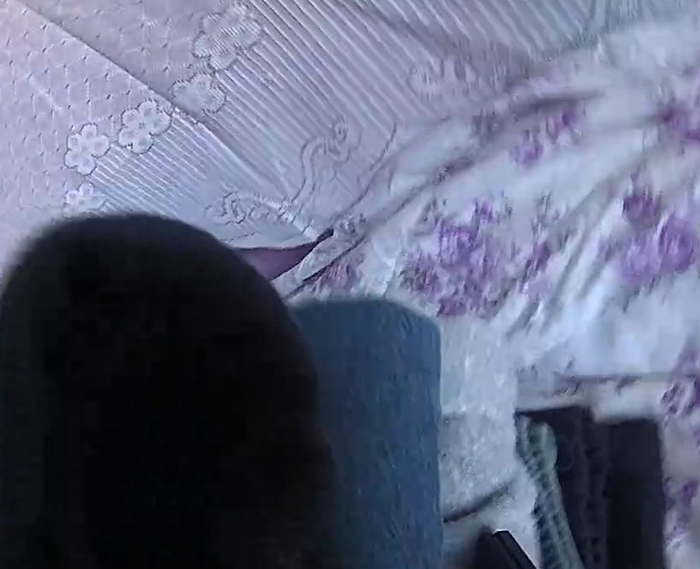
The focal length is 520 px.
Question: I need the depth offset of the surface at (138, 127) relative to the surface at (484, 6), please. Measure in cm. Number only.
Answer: 13.3

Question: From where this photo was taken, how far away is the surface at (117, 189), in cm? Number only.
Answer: 39.7

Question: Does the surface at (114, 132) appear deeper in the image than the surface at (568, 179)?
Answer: Yes.

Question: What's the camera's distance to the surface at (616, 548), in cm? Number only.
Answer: 15.9

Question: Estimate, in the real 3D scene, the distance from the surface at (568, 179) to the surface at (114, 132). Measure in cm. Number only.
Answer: 31.3

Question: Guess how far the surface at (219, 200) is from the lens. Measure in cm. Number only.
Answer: 39.3

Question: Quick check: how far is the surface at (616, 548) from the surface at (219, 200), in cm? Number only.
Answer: 34.6

